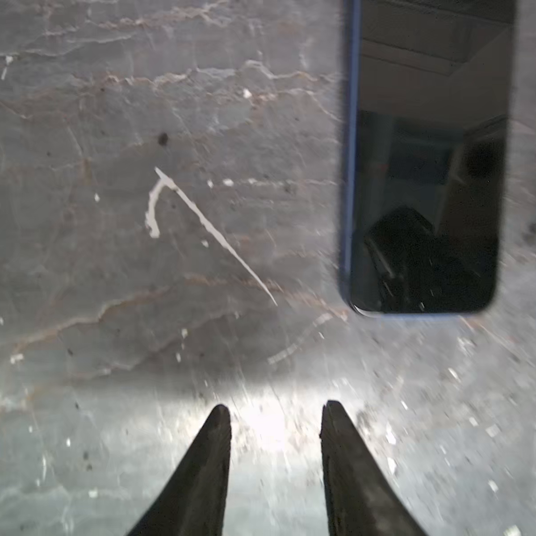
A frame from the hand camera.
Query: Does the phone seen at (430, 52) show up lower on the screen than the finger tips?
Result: no
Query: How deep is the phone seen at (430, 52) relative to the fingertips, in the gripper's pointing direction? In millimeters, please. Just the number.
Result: 92
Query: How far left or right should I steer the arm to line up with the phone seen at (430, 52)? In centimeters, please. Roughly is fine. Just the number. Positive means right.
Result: +7
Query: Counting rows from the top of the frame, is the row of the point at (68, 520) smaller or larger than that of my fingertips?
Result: larger
